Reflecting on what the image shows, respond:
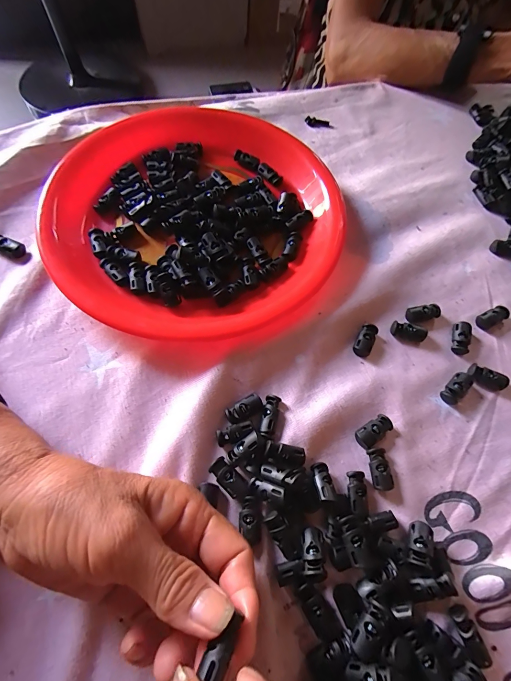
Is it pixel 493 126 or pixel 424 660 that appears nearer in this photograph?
pixel 424 660

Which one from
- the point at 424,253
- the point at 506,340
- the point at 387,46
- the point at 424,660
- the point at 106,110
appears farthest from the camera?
the point at 387,46

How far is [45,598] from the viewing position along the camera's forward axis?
0.616 feet

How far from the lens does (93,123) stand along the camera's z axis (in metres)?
0.339

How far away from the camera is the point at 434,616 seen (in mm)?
195

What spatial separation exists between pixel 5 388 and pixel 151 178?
222 millimetres

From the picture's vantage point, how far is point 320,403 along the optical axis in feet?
0.794

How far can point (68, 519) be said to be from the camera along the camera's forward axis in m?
0.145

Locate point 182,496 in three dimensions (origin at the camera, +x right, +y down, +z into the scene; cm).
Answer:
(-4.0, 8.6, 17.8)

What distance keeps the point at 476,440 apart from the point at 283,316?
17.3 centimetres

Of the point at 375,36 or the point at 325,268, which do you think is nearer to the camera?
the point at 325,268

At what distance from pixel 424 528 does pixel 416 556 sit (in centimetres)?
1.9

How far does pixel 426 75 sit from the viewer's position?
39.6cm

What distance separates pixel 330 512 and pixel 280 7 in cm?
162.4

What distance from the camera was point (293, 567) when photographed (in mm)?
196

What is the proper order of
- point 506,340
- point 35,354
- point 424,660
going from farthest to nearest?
point 506,340, point 35,354, point 424,660

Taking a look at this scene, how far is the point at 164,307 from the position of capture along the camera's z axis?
0.267m

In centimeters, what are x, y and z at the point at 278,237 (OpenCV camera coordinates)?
(2.2, -9.6, 30.1)

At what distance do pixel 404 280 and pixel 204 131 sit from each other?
0.814 ft

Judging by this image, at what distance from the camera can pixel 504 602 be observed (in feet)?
0.652

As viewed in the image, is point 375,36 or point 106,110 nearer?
point 106,110

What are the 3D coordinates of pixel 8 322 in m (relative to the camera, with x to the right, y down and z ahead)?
(-0.195, -0.014, 0.255)
